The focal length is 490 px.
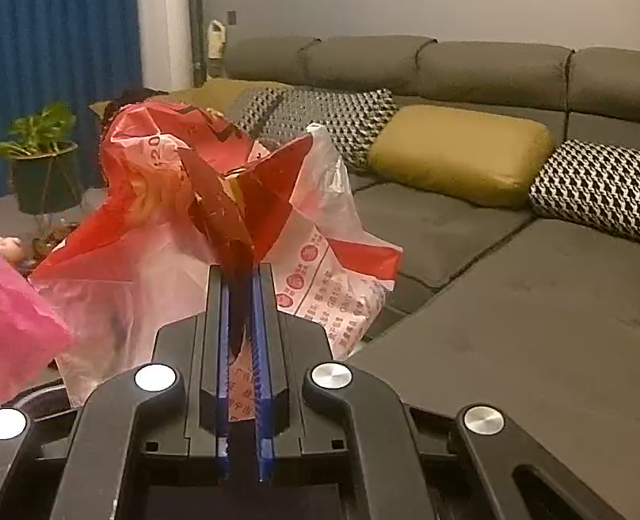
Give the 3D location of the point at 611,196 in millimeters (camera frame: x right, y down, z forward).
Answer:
(833, -132, 1205)

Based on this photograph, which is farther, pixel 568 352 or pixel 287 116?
pixel 287 116

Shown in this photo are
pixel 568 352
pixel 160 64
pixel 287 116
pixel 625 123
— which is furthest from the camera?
pixel 160 64

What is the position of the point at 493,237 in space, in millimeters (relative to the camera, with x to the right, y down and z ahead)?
(492, -47, 1327)

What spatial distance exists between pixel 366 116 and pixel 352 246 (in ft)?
5.822

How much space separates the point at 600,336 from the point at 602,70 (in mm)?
1063

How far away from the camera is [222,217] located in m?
0.126

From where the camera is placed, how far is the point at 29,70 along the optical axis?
8.038ft

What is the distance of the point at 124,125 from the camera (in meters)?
0.136

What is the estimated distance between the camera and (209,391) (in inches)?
3.20

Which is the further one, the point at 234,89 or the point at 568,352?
the point at 234,89

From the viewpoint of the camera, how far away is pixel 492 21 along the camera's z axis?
176.6cm

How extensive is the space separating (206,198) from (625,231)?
138.9cm

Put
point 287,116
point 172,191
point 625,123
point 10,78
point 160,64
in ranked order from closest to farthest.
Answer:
1. point 172,191
2. point 625,123
3. point 287,116
4. point 10,78
5. point 160,64

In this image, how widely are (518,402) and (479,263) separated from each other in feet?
1.735

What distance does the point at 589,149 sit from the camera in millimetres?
1354

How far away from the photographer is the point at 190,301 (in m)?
0.126

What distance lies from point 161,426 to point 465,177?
1.567 m

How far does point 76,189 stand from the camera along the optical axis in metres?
1.114

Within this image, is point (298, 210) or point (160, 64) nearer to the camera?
point (298, 210)

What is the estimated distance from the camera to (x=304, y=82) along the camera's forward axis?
7.589 ft

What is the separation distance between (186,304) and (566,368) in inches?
31.40

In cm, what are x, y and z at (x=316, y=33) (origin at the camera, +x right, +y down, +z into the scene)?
(0.5, -119.3, 241.8)
